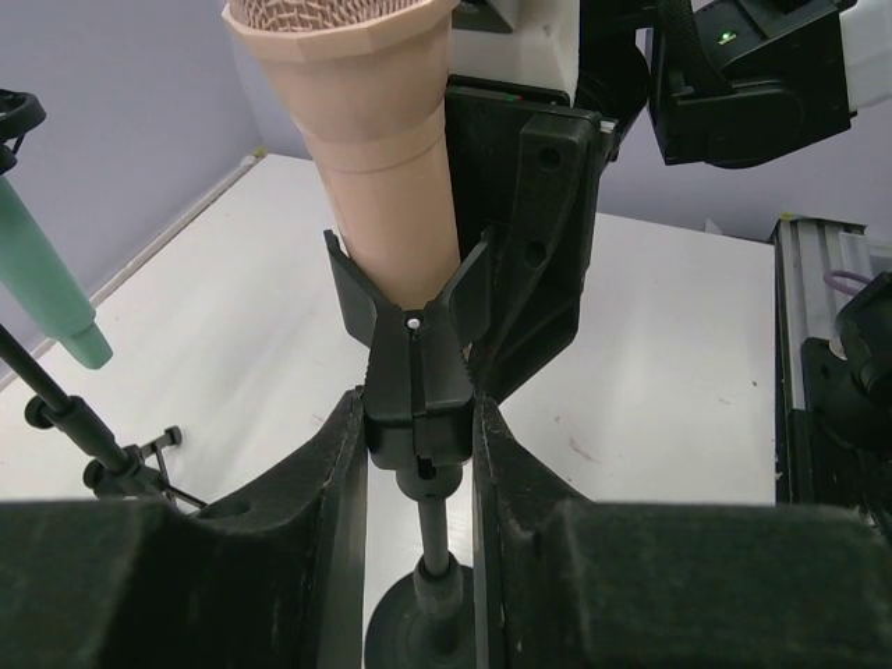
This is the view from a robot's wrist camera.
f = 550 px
<question>Give the horizontal offset in the image from the fingertips to the black clamp @ (420,389). (Unit: meters)</question>
<answer>left: 0.001 metres</answer>
